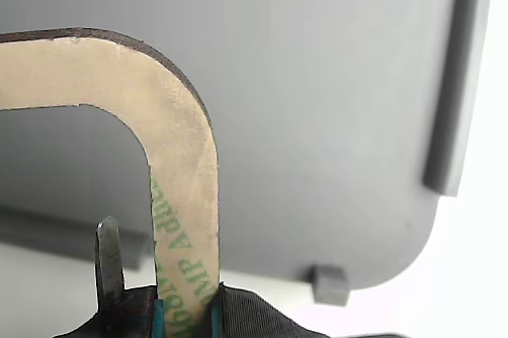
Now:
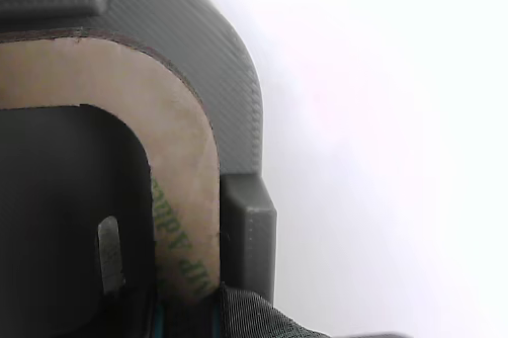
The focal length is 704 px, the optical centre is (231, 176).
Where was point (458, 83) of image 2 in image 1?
out of view
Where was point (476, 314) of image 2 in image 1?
out of view
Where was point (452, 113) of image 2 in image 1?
out of view
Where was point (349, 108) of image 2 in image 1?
out of view
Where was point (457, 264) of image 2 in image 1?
out of view
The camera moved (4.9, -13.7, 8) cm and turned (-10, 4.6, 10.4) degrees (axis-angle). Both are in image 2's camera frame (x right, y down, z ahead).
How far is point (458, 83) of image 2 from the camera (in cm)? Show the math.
Match in image 1: out of view, so can't triangulate
Estimated depth: about 20.4 cm
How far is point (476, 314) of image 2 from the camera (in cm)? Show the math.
Match in image 1: out of view, so can't triangulate
Estimated depth: about 23.0 cm
